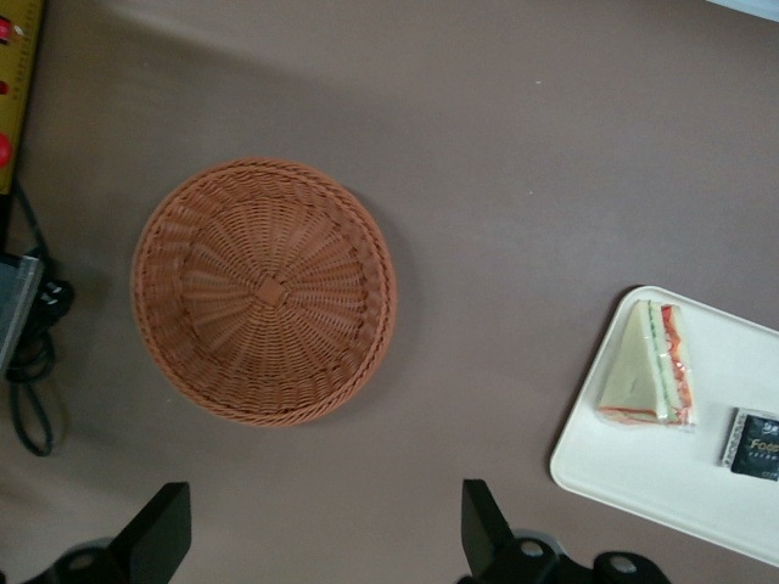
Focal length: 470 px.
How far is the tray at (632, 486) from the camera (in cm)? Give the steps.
Real size ≈ 25.0 cm
Opposite edges: (660, 523), (735, 316)
Size in pixels = √((735 - 660)² + (523 - 316)²) = 220 px
Depth = focal length · real size / size in pixels = 470 · 25.0 / 220 = 53.4 cm
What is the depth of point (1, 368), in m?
0.48
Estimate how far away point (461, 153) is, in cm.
50.7
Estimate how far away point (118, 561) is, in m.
0.11
